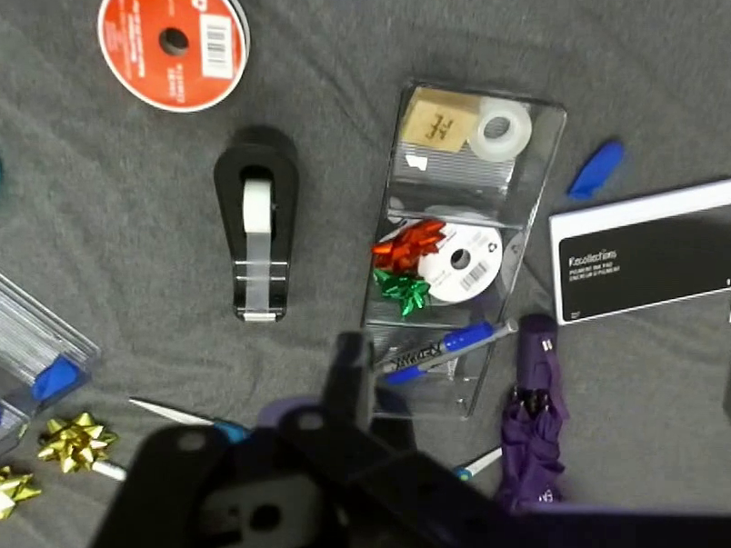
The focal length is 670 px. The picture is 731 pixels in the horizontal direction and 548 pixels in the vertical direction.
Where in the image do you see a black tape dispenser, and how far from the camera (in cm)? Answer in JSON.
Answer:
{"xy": [286, 211], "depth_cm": 53.7}

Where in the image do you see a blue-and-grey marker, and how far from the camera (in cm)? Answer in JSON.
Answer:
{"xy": [441, 351], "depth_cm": 64.9}

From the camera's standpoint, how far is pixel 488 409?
745mm

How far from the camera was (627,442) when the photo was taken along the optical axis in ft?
2.60

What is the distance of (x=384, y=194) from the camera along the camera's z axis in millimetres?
591

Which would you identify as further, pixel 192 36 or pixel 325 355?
pixel 325 355

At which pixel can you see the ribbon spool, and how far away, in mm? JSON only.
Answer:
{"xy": [155, 13], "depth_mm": 480}

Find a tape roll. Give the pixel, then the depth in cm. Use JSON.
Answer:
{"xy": [518, 134], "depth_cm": 54.3}

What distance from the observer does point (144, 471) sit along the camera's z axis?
0.10 m

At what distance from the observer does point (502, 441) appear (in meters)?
0.74

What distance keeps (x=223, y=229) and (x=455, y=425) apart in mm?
348

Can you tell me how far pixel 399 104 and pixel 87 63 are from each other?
0.23m

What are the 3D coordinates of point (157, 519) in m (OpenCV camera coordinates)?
(-0.028, 0.033, 0.092)

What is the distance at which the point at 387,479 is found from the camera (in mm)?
92

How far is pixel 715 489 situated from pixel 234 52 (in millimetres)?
810

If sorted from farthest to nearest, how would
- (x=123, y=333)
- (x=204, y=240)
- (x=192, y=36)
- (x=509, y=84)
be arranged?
1. (x=123, y=333)
2. (x=204, y=240)
3. (x=509, y=84)
4. (x=192, y=36)

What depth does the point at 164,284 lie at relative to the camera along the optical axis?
2.086 feet

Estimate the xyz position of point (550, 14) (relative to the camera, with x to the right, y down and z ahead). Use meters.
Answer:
(0.144, -0.202, 0.511)

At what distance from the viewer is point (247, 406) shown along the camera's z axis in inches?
28.74

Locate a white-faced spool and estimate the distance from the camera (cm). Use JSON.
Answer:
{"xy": [487, 252], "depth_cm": 59.0}

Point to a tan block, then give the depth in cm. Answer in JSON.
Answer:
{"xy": [438, 122], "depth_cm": 51.9}

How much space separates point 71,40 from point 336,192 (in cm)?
22.6

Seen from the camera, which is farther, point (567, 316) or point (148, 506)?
point (567, 316)
